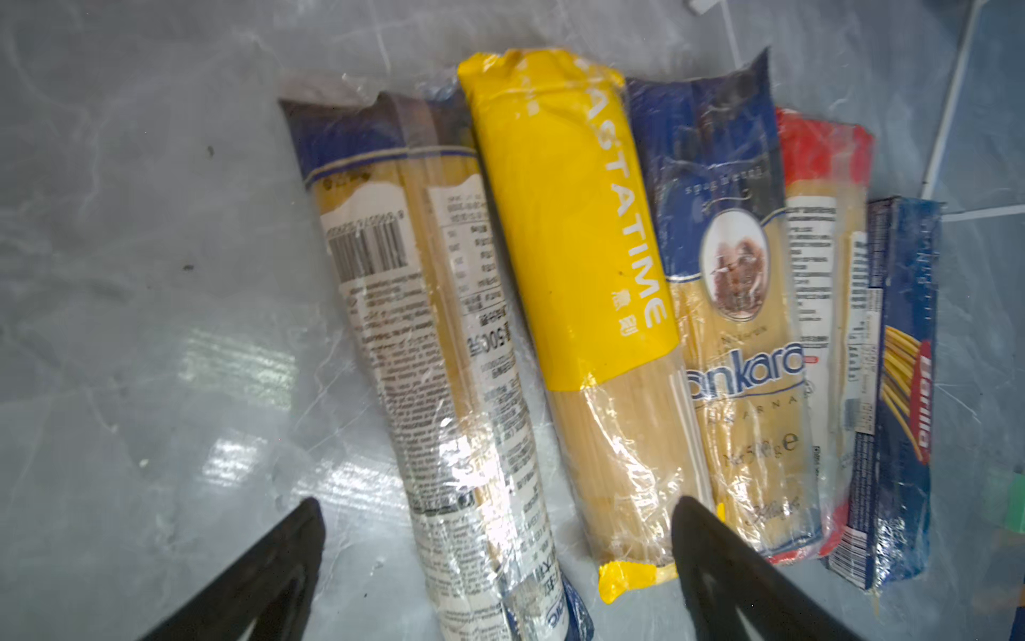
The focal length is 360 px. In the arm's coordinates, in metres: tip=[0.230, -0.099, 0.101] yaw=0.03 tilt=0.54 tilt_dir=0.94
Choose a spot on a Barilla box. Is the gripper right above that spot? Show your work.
Barilla box: at (881, 553)
Going straight down, the gripper lands at: (446, 438)
Gap right in the image: about 0.314 m
Gap up in the image: about -0.118 m
Image right, in the arm's axes = (cos(yaw), sin(yaw)) = (cos(0.03), sin(0.03)) = (1.000, 0.030)
Image up, in the arm's axes = (-sin(yaw), cos(yaw)) = (-0.030, 1.000)
Move = gap right * image right + gap up * image up = 0.314 * (1.000, 0.030) + (-0.118) * (-0.030, 1.000) = (0.318, -0.109) m
Goal = tip + move = (0.230, -0.099) + (0.318, -0.109) = (0.548, -0.208) m
Length of the move = sqrt(0.318^2 + (-0.109)^2) = 0.336 m
Lined up (within 0.02 m)? 0.336 >= 0.02, so no
